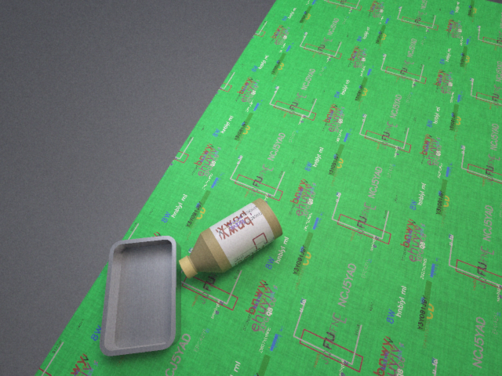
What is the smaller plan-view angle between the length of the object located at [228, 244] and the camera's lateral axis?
32 degrees.
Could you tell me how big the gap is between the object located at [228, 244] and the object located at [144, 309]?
0.6 centimeters.
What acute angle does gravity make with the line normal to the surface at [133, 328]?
0 degrees.
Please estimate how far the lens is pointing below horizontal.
65 degrees.
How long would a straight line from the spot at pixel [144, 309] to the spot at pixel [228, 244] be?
16.0 centimeters.
